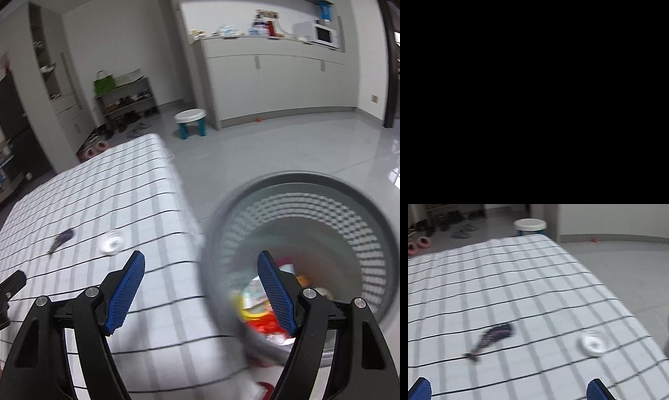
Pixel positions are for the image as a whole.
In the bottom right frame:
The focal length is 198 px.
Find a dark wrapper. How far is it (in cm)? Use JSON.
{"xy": [491, 336], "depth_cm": 25.7}
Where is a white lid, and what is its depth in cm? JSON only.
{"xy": [594, 343], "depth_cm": 24.4}
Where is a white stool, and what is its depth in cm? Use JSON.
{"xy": [530, 227], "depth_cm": 136.9}
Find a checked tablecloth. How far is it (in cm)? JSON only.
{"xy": [451, 309], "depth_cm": 31.8}
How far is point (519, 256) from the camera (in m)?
0.437
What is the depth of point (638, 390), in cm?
18.8
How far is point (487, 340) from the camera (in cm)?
25.6
